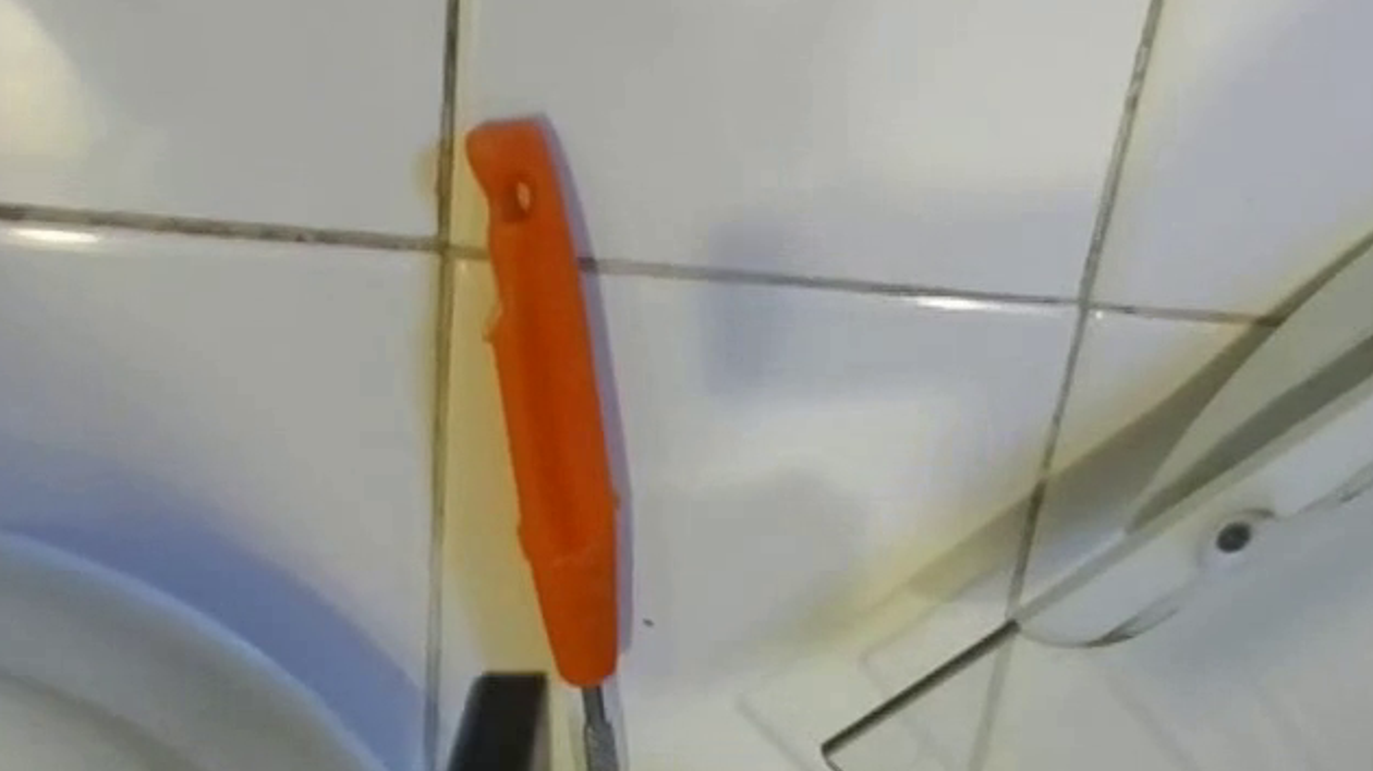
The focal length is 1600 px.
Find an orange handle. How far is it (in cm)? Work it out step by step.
Location: (543, 347)
Endpoints: (508, 121), (592, 684)
Size in pixels = sqrt((592 - 508)^2 + (684 - 121)^2) = 569 px
Physical size: about 10.2 cm
Depth = focal length * physical size / size in pixels = 1600 * 10.2 / 569 = 28.7 cm
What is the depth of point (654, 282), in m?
0.27
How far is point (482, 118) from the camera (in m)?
0.25
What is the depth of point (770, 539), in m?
0.29
